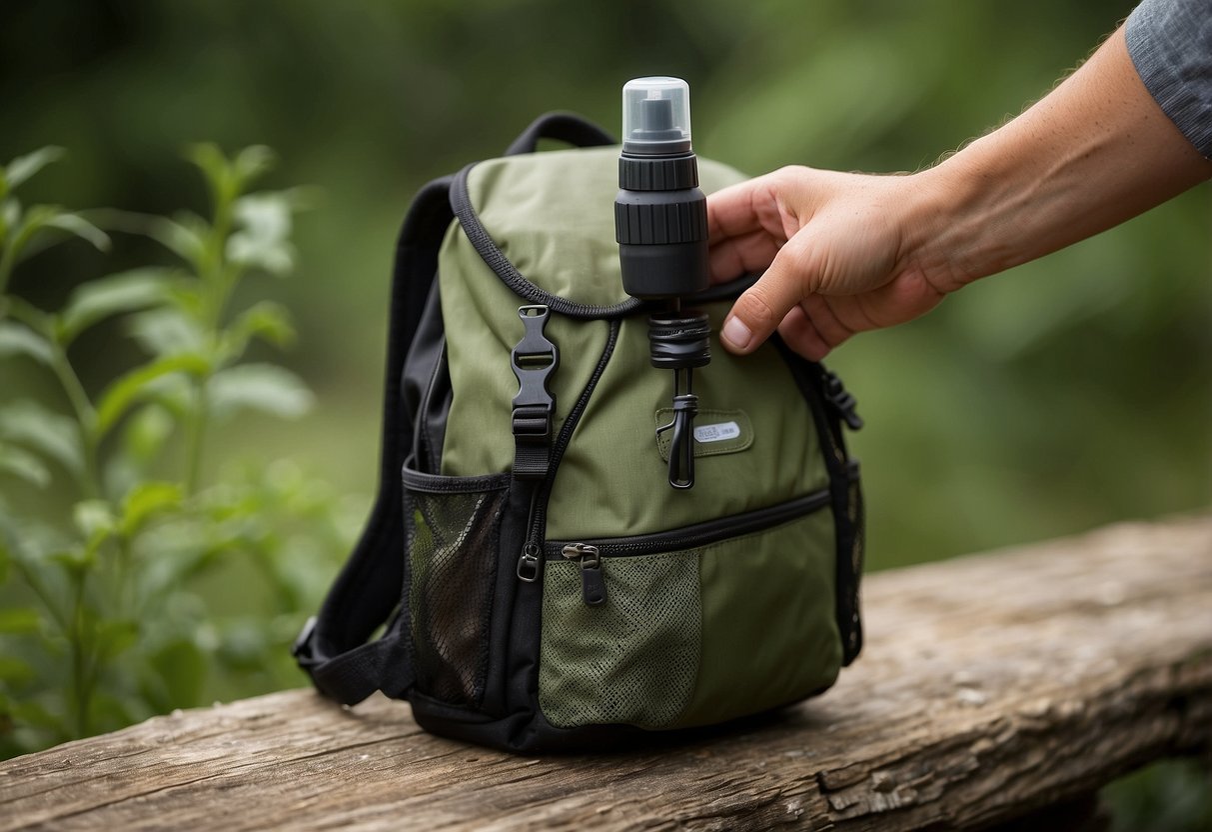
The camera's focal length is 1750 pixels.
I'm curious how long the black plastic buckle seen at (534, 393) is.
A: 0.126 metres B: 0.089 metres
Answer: B
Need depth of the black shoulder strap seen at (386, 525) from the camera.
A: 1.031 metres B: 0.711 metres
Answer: A
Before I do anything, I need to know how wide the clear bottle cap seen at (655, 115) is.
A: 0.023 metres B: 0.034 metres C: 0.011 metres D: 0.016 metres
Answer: B
